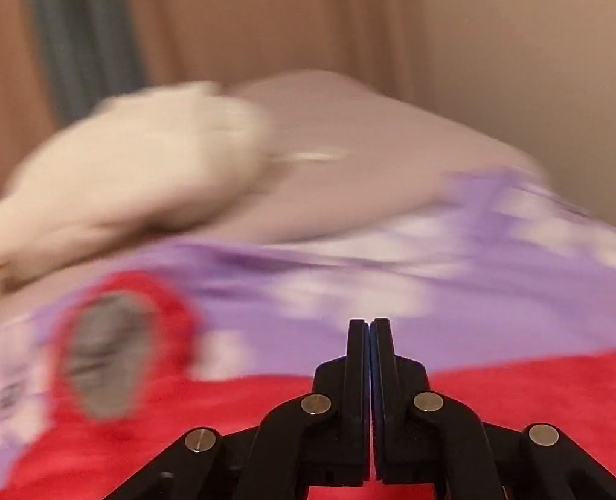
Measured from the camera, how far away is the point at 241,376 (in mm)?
342

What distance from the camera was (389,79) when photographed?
1180 millimetres

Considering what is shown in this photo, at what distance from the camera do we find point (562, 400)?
0.219m

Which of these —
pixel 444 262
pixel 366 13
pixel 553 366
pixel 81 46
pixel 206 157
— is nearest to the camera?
pixel 553 366

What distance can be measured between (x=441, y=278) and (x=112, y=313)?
36.8cm

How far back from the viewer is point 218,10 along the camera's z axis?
2.987ft

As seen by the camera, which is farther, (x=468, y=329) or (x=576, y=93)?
(x=576, y=93)

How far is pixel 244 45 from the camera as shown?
3.250 feet

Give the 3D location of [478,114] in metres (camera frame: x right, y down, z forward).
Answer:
(0.493, -0.401, 0.947)

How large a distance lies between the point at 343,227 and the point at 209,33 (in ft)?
2.835

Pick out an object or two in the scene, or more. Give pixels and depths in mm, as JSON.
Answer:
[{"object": "jacket", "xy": [608, 388], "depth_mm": 206}]

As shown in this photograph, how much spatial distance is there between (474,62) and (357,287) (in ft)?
2.734

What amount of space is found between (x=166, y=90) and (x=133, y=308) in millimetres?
329

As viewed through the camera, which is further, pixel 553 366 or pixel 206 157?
pixel 206 157

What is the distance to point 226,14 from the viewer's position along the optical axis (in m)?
0.924

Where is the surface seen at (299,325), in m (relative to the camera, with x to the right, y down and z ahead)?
(-0.010, 0.079, 0.377)

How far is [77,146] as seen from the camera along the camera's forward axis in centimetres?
45.8

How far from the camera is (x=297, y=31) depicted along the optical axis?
3.323 feet
